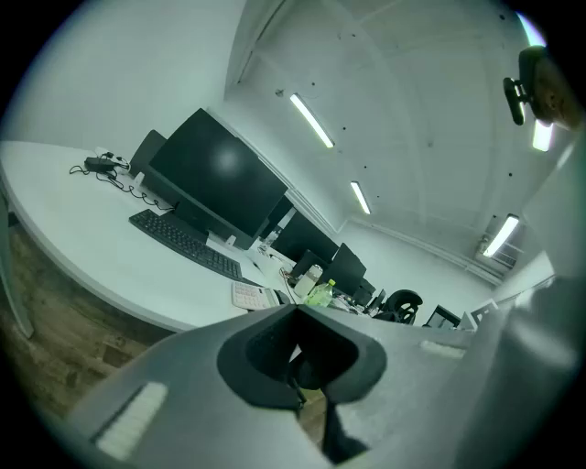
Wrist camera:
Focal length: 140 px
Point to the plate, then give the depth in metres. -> Not in view.
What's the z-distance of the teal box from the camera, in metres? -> Can't see any teal box.
How far from the calculator at [249, 296] is the spot at pixel [401, 167], in metres? -> About 3.23 meters.
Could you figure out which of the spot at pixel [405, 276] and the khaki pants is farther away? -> Not in this picture.
